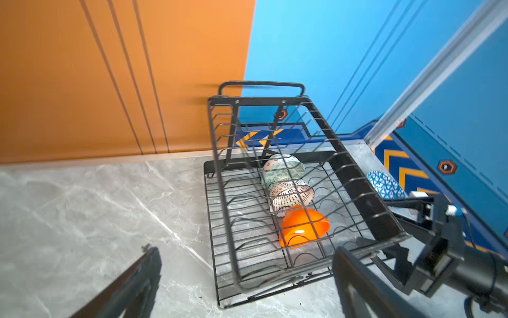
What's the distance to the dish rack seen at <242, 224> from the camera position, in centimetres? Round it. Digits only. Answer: 43
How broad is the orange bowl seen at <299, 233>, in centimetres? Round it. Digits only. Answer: 9
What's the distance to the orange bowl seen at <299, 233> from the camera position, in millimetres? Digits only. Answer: 378
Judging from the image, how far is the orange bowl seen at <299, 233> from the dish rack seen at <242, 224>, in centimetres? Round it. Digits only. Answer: 13
